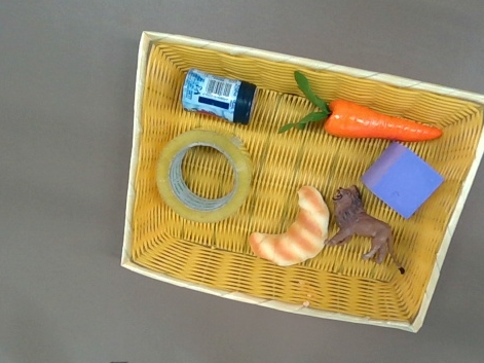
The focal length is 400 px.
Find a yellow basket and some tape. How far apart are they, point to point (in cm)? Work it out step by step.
Yellow basket: pixel (209, 258), depth ≈ 53.4 cm
Tape: pixel (193, 207), depth ≈ 48.5 cm
Offset in the image plane ≈ 6.7 cm
Depth offset = 53.4 - 48.5 = 4.9 cm
Straight-line distance = √(offset in the image plane² + depth offset²) = √(6.7² + 4.9²) = 8.3 cm
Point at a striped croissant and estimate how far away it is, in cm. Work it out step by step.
Position in the image: (300, 244)
Opposite edges: (267, 259), (326, 206)
Apparent span = √((326 - 267)² + (259 - 206)²) = 79 px
True span ≈ 10.1 cm
Depth = focal length × true span / apparent span = 400 × 10.1 / 79 = 51.1 cm
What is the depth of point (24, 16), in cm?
47.3
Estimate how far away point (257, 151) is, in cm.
50.2
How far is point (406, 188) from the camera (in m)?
0.446
